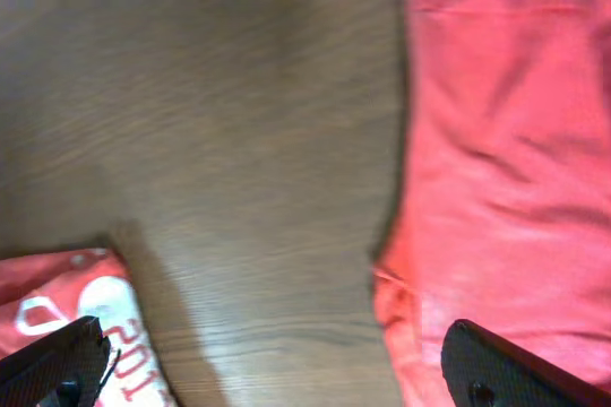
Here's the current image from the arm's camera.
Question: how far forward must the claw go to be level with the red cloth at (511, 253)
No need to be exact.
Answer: 9 centimetres

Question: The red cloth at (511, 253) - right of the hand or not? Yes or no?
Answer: yes

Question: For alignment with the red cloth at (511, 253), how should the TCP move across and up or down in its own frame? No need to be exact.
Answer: 12 centimetres to the right / 3 centimetres down

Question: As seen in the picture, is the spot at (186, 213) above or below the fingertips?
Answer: above

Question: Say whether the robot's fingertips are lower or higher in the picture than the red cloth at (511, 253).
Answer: lower

